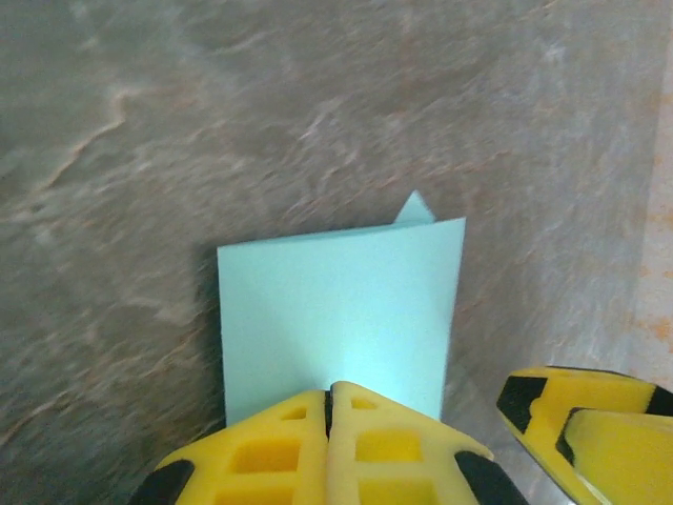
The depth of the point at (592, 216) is 28.9 centimeters.
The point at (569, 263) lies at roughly 26.1 centimeters from the camera.
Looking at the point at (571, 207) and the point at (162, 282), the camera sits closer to the point at (162, 282).
